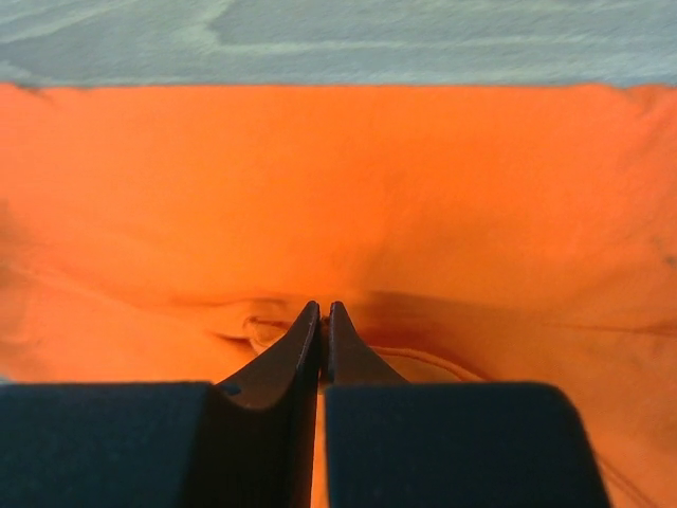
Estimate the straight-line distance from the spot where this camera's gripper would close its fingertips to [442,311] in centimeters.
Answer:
4.8

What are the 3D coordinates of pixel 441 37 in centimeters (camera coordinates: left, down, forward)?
(-3.7, -8.1, 15.3)

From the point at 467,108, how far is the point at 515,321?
8.0cm

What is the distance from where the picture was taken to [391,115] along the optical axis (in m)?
0.163

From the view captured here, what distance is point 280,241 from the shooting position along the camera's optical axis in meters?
0.190

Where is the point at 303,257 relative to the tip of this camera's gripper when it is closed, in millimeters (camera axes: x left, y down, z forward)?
(11, -19, 37)

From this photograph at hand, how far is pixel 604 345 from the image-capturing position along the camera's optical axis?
0.472ft

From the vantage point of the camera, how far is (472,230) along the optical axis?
0.154 meters

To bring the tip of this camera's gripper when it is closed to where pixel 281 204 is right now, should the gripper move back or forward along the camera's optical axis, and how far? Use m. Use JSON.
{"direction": "forward", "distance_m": 0.039}

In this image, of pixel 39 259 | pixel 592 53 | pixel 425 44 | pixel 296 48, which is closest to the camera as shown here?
pixel 592 53

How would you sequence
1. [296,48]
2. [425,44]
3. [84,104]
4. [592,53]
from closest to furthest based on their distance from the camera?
[592,53] → [425,44] → [296,48] → [84,104]

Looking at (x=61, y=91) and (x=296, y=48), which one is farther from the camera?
(x=61, y=91)

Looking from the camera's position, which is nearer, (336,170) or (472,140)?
(472,140)

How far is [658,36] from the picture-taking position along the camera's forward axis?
0.127 metres

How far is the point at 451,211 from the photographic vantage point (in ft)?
0.513

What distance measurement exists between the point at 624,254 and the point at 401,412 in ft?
0.456

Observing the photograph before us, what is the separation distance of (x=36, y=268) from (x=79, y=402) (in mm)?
300

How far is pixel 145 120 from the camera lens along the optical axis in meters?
0.217

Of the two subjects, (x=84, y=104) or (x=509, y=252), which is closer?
(x=509, y=252)

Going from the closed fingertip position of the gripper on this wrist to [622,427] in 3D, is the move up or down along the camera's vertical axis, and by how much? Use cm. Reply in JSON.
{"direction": "down", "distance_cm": 4.1}

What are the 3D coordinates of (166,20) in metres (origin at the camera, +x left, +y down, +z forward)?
(0.087, -0.117, 0.204)

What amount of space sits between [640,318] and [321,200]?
4.93 inches

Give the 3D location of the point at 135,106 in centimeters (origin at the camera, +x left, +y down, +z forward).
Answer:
(10.9, -8.0, 21.9)

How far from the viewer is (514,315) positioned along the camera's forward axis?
153 mm

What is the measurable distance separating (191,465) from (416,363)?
150mm

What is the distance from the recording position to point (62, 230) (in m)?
0.258

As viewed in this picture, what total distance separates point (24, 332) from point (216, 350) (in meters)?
0.170
